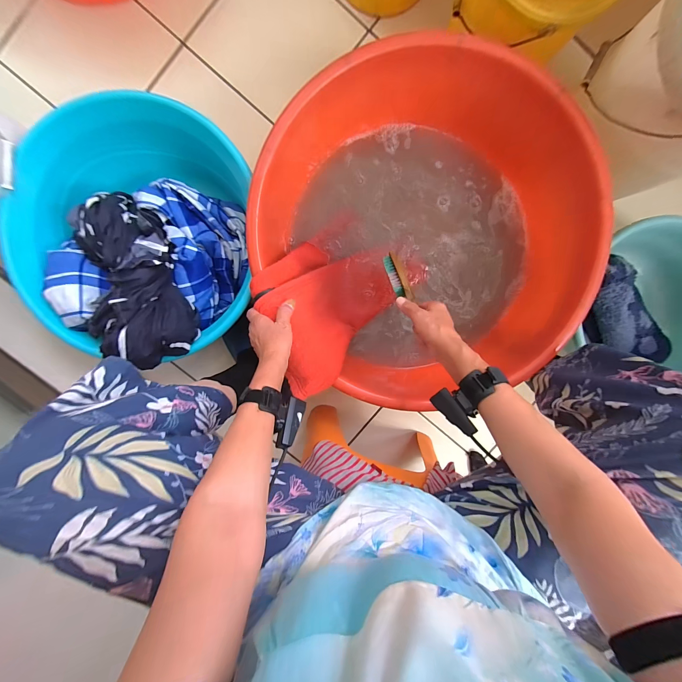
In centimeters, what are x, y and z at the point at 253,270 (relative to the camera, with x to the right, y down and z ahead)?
(-15.6, -12.6, 51.8)

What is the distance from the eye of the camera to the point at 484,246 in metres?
0.675

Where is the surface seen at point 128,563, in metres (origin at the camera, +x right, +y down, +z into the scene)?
(-0.196, 0.206, 0.268)

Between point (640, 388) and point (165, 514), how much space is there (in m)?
0.573

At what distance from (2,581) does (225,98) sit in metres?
1.468

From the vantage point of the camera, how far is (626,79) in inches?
18.34

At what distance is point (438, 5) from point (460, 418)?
910 millimetres

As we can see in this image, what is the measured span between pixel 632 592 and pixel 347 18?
1047 millimetres

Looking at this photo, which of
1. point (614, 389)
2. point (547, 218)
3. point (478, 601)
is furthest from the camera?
point (547, 218)

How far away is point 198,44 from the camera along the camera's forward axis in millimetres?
671

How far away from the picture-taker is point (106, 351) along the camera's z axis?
19.31 inches

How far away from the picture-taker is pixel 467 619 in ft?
0.653

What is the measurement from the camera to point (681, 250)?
64.3 centimetres

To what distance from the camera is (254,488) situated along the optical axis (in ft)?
0.986

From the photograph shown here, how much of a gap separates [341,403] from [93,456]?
0.562m

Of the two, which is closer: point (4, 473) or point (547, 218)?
point (4, 473)

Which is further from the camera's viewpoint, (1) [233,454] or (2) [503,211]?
(2) [503,211]

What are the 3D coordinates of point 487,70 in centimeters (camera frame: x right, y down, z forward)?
(26.1, -48.2, 51.7)

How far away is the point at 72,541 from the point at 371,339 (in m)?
0.587

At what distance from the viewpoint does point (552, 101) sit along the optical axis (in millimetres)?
495

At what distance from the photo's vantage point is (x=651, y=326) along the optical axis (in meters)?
0.717

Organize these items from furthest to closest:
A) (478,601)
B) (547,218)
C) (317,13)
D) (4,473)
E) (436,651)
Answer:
(317,13)
(547,218)
(4,473)
(478,601)
(436,651)

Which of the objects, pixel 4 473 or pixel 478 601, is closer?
pixel 478 601
